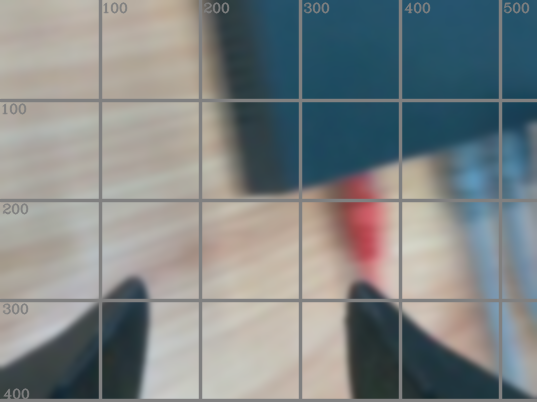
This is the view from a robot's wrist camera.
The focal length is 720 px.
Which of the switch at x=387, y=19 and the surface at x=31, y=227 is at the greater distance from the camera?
the switch at x=387, y=19
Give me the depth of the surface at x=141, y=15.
22.2 cm
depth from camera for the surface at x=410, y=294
29.2 cm
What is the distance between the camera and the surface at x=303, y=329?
25.9 cm
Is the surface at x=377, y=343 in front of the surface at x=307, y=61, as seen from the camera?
yes
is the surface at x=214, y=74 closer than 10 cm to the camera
no
